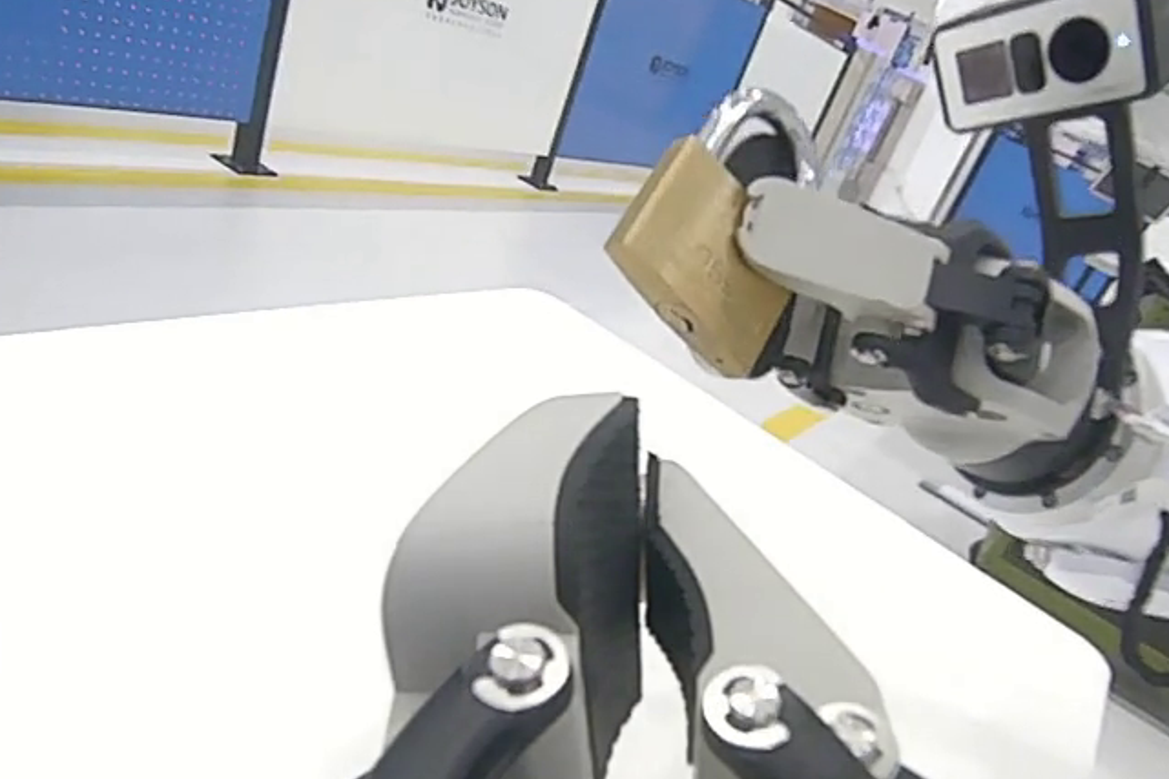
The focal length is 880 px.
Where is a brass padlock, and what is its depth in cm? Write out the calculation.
Pixel: (679, 230)
Opposite edges: (643, 186), (774, 333)
Apparent size = sqrt((774 - 643)**2 + (333 - 186)**2) = 197 px
Physical size ~ 4.4 cm
Depth = focal length * physical size / apparent size = 880 * 4.4 / 197 = 19.7 cm
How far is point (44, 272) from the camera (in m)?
1.614
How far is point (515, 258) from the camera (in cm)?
276.2
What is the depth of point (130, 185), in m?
2.052
